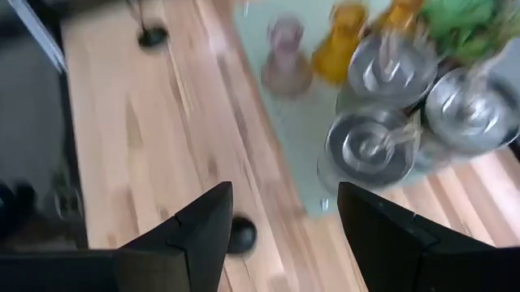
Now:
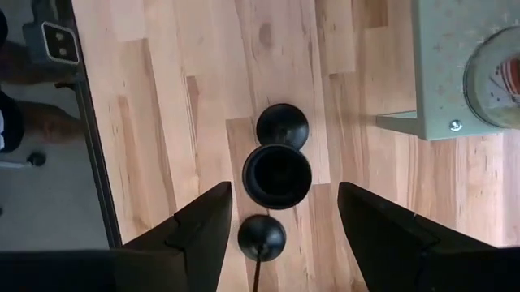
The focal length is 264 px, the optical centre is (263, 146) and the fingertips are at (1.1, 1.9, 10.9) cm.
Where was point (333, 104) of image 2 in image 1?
[271, 206]
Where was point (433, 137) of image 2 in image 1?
[313, 216]
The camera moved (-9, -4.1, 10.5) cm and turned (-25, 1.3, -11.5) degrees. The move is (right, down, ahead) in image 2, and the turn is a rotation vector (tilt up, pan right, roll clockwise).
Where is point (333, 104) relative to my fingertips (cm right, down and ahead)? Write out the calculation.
Same point in image 1: (271, 206)
Lens distortion: small
Without the rotation = (271, 206) rotated by (25, -1.3, 11.5) degrees = (265, 90)
Parallax in x = 265 − 333 = -68 px
Pixels from centre = 265 − 263 = 2 px
Depth = (focal length × move right − pixels from centre × move ahead) ÷ parallax = (264 × (-9) − 2 × 10.5) ÷ (-68) = (-2376 − 21) ÷ (-68) = -2397 ÷ (-68) = 35.2 cm
Right of the camera = (x − centre x) × depth ÷ focal length = (333 − 263) × 35.2 ÷ 264 = 9.3 cm
Down from the camera = (y − centre y) × depth ÷ focal length = (104 − 146) × 35.2 ÷ 264 = -5.6 cm
From the fingertips = (right, down, depth) − fingertips = (9.3, -5.6, 35.2) − (1.1, 1.9, 10.9) = (8.2, -7.5, 24.3) cm
Between the fingers? no
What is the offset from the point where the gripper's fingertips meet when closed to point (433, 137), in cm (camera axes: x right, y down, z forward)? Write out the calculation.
Same point in image 1: (313, 216)
Lens distortion: small
Without the rotation = (313, 216) rotated by (25, -1.3, 11.5) degrees = (303, 107)
Parallax in x = 303 − 433 = -130 px
Pixels from centre = 303 − 263 = 40 px
Depth = (focal length × move right − pixels from centre × move ahead) ÷ parallax = (264 × (-9) − 40 × 10.5) ÷ (-130) = (-2376 − 420) ÷ (-130) = -2796 ÷ (-130) = 21.5 cm
Right of the camera ≈ 14.0 cm
Down from the camera ≈ -0.8 cm
From the fingertips = (right, down, depth) − fingertips = (14.0, -0.8, 21.5) − (1.1, 1.9, 10.9) = (12.9, -2.7, 10.6) cm
Between the fingers? no
